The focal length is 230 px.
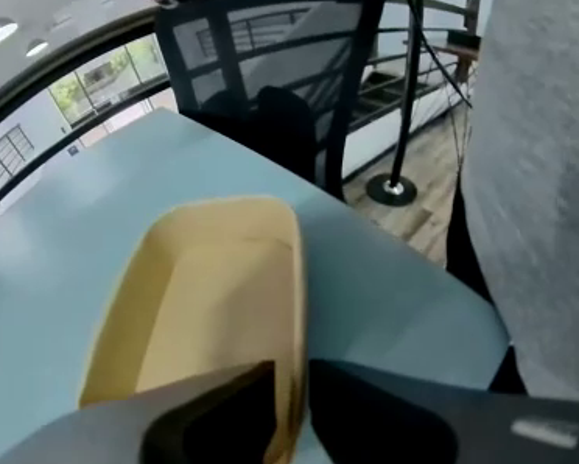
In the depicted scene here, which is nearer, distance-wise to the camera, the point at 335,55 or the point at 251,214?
the point at 251,214

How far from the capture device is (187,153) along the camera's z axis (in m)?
0.360

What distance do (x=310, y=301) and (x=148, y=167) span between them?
1.116 ft

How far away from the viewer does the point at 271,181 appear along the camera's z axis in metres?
0.287

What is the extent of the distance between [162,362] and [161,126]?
49.7cm

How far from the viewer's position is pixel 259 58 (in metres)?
0.367

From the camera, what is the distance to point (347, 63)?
31.5 cm

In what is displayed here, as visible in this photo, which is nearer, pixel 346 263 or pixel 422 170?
pixel 346 263

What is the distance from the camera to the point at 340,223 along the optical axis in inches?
9.22

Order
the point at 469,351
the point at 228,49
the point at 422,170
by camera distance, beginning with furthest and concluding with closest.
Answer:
the point at 422,170 > the point at 228,49 > the point at 469,351

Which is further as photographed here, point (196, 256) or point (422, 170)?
point (422, 170)

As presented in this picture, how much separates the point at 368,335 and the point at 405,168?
154.8 centimetres

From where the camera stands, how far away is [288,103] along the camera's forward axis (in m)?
0.394

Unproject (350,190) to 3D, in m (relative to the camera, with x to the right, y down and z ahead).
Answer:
(0.360, -0.243, 1.350)

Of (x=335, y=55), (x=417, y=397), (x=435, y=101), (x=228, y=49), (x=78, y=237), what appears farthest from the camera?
(x=435, y=101)

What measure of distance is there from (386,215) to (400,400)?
1243mm

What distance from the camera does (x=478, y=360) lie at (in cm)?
13.4

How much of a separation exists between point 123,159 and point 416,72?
1.049 metres

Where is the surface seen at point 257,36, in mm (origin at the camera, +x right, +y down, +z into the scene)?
(-52, -340, 342)

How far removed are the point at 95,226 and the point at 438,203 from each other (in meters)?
1.478

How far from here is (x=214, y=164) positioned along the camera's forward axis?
0.328 meters

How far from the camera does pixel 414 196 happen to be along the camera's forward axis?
1259 millimetres

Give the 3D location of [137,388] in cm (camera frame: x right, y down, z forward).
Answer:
(-10.9, 11.2, 13.0)
